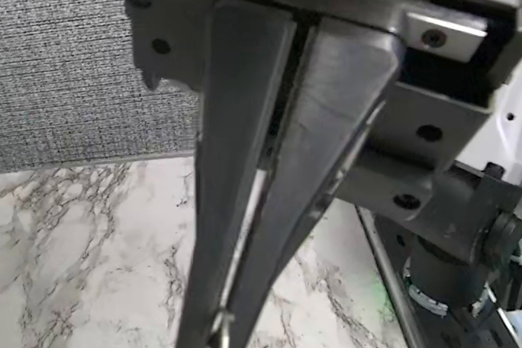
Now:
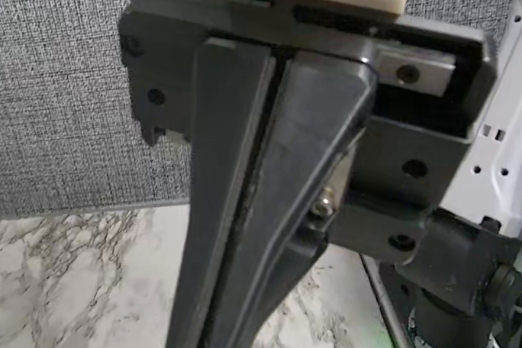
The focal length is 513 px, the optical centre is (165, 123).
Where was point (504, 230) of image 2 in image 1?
[507, 176]
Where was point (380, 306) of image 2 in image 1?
[375, 256]
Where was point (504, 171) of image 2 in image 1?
[510, 115]
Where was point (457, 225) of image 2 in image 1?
[460, 174]
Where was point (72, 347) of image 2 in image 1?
[64, 299]
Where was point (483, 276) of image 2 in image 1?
[484, 223]
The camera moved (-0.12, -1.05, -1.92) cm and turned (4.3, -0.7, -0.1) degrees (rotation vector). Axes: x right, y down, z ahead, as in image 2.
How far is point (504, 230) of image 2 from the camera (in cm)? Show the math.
Match in image 1: (507, 176)
Lens distortion: small, but non-square pixels can throw off triangulation
Depth by eye ≈ 39.7 cm
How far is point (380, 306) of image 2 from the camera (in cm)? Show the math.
Match in image 1: (375, 256)
Lens distortion: small, but non-square pixels can throw off triangulation
Depth by eye ≈ 53.9 cm
